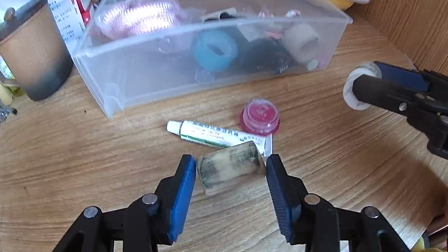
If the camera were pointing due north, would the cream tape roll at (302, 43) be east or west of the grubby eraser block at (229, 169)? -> east
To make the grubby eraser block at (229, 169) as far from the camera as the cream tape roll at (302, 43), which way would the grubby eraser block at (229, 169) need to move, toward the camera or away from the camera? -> away from the camera
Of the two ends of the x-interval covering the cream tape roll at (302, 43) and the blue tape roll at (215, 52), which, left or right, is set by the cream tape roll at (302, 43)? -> right
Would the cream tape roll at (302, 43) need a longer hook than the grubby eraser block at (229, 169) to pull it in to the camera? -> yes
